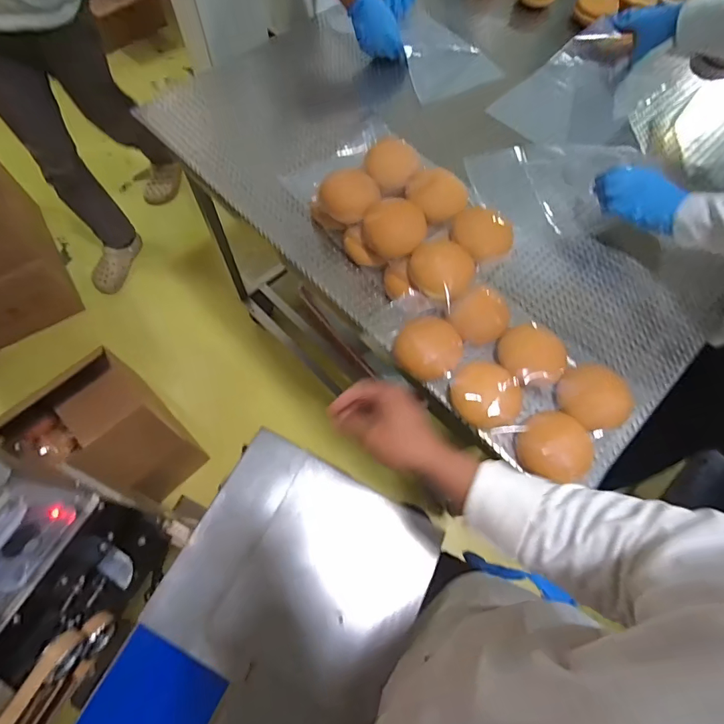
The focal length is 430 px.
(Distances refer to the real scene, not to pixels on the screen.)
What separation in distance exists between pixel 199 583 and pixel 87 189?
1.422m

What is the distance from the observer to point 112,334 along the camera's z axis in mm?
1632

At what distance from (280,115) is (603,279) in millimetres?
1069

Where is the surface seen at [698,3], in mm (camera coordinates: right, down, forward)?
(778, -829, 982)

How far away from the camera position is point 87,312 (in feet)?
5.420

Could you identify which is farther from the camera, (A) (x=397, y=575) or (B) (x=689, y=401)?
(B) (x=689, y=401)

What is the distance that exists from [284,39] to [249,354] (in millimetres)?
1018

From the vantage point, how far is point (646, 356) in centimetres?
65.9

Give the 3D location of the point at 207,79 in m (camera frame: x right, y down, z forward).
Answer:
(-0.566, -1.037, 1.560)

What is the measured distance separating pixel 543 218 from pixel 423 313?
32.9cm

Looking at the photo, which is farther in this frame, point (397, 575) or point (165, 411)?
point (165, 411)

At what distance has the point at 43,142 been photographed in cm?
123.7

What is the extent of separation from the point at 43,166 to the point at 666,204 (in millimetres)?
1595

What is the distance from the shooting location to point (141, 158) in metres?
1.835

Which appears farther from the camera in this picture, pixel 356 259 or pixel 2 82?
pixel 2 82

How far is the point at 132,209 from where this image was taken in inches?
71.67

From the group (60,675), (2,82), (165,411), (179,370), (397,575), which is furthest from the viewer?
(179,370)

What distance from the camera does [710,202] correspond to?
61.0 centimetres

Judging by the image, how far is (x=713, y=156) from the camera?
34.50 inches

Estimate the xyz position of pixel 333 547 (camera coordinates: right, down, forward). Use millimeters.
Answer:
(-39, 254, 582)

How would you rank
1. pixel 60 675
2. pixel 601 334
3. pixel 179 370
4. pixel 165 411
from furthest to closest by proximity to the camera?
pixel 179 370 → pixel 165 411 → pixel 601 334 → pixel 60 675

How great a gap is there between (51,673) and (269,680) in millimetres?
237

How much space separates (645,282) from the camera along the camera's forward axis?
0.715 meters
